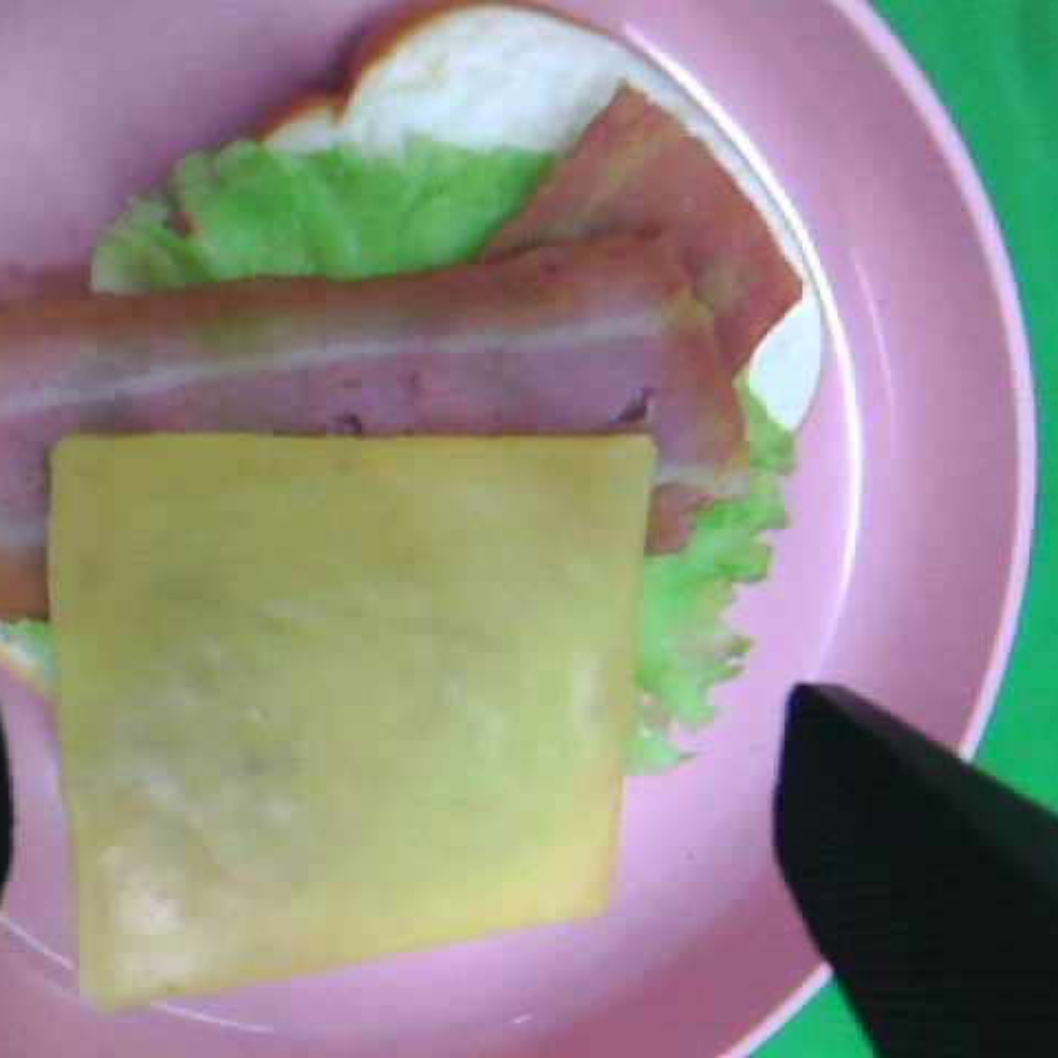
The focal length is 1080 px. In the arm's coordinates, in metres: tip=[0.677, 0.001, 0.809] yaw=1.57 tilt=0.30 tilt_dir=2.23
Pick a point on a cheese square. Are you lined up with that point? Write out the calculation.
Cheese square: pixel (344, 651)
Where the gripper would land: (347, 689)
Error right in the picture ≈ 0.000 m
Error up in the picture ≈ 0.005 m
Picture right, in the arm's axes = (cos(yaw), sin(yaw)) = (cos(1.57), sin(1.57)) = (0.001, 1.000)
Picture up, in the arm's axes = (-sin(yaw), cos(yaw)) = (-1.000, 0.001)
Move = error right · picture right + error up · picture up = 0.000 · (0.001, 1.000) + 0.005 · (-1.000, 0.001) = (-0.005, 0.000) m
Goal = tip + move = (0.677, 0.001) + (-0.005, 0.000) = (0.672, 0.001) m
Distance to move = √((-0.005)² + 0.000²) = 0.005 m
Lined up (within 0.02 m)? 0.005 < 0.02, so yes
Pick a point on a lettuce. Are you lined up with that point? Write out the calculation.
Lettuce: pixel (243, 210)
Where the gripper would land: (347, 689)
Error right in the picture ≈ -0.010 m
Error up in the picture ≈ 0.062 m
Picture right, in the arm's axes = (cos(yaw), sin(yaw)) = (cos(1.57), sin(1.57)) = (0.001, 1.000)
Picture up, in the arm's axes = (-sin(yaw), cos(yaw)) = (-1.000, 0.001)
Move = error right · picture right + error up · picture up = -0.010 · (0.001, 1.000) + 0.062 · (-1.000, 0.001) = (-0.062, -0.010) m
Goal = tip + move = (0.677, 0.001) + (-0.062, -0.010) = (0.615, -0.009) m
Distance to move = √((-0.062)² + (-0.010)²) = 0.063 m
Lined up (within 0.02 m)? 0.063 ≥ 0.02, so no
